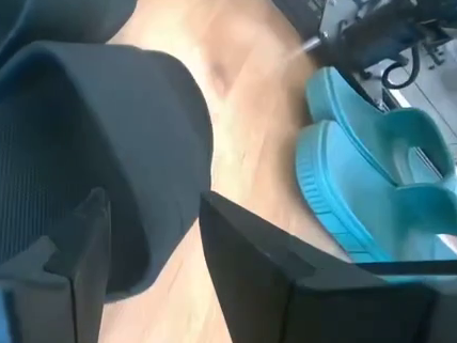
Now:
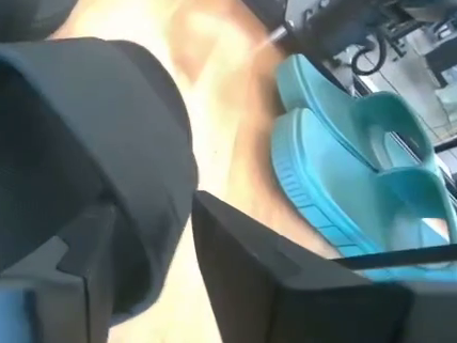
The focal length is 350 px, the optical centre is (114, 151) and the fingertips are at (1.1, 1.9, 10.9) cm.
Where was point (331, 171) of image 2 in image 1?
[351, 182]
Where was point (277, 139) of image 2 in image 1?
[301, 148]
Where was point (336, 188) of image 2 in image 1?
[355, 199]
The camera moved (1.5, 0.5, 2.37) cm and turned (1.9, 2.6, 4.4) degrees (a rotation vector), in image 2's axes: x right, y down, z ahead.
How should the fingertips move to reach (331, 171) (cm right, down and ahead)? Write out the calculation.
Match in image 1: (351, 182)
Lens distortion: small
With the camera's turn undone = (351, 182) rotated by (-1.9, -2.6, -4.4) degrees = (331, 175)
Parallax in y = 175 − 171 = 4 px, too small to triangulate
Depth ≈ 26.2 cm
Right of the camera ≈ 16.5 cm
Down from the camera ≈ 1.5 cm
Offset = (right, down, depth) − fingertips = (16.5, 1.5, 26.2) − (1.1, 1.9, 10.9) = (15.4, -0.4, 15.3) cm
Between the fingers? no
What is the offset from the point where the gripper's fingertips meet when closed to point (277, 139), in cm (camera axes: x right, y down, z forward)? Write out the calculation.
Match in image 1: (301, 148)
Lens distortion: small
With the camera's turn undone = (301, 148) rotated by (-1.9, -2.6, -4.4) degrees = (281, 146)
Parallax in y = 146 − 139 = 7 px, too small to triangulate
Depth ≈ 26.2 cm
Right of the camera = (x − centre x) × depth / focal length = (277 − 114) × 26.2 / 350 = 12.2 cm
Down from the camera = (y − centre y) × depth / focal length = (139 − 151) × 26.2 / 350 = -0.9 cm
Offset = (right, down, depth) − fingertips = (12.2, -0.9, 26.2) − (1.1, 1.9, 10.9) = (11.1, -2.8, 15.3) cm
Between the fingers? no
